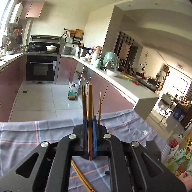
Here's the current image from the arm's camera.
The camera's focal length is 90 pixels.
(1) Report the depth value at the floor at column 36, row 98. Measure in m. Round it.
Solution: Approximately 1.52 m
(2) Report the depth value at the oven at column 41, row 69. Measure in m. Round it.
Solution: Approximately 1.83 m
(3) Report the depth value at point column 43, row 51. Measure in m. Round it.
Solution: Approximately 1.77 m
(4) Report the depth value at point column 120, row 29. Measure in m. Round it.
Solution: Approximately 2.65 m
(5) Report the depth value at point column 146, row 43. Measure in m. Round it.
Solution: Approximately 3.35 m
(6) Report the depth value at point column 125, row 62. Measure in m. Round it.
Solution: Approximately 3.71 m
